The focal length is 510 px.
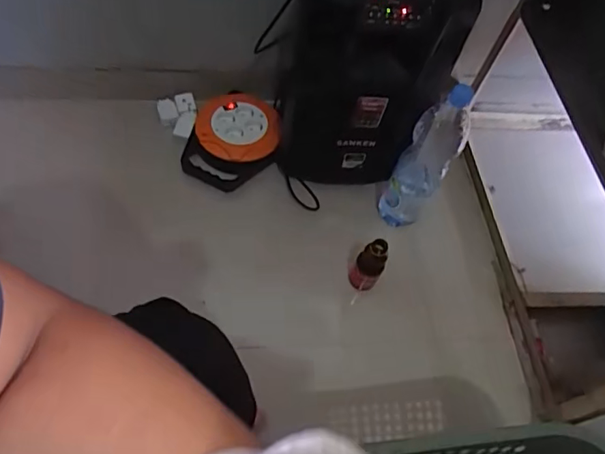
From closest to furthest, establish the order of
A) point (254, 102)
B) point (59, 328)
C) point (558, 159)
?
point (59, 328), point (254, 102), point (558, 159)

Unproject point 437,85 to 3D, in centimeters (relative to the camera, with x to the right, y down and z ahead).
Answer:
(27.8, -29.3, 107.7)

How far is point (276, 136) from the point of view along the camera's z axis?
3.972ft

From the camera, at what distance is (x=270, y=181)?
118.5cm

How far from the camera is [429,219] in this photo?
114.3 cm

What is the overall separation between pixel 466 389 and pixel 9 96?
1.12 metres

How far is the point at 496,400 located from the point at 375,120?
0.57 metres

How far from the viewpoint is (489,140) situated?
4.866 feet

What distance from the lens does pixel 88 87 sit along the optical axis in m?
1.17

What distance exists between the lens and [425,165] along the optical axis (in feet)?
3.73

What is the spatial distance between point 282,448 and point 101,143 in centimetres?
101.7

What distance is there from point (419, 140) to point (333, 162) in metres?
0.19

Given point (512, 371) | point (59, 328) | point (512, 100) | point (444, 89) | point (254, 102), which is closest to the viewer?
point (59, 328)

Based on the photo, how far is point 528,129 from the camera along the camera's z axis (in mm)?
1537

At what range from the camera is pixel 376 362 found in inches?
39.77

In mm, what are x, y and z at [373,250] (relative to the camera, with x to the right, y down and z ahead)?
(131, 43, 972)

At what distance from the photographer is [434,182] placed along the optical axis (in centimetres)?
113.0

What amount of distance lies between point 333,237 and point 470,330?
0.34 m

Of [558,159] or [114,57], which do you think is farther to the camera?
[558,159]

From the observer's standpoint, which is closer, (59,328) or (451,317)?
(59,328)

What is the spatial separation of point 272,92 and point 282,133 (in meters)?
0.22

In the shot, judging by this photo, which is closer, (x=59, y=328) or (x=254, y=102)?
(x=59, y=328)

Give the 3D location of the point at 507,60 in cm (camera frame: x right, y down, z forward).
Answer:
(57.6, -47.2, 148.4)
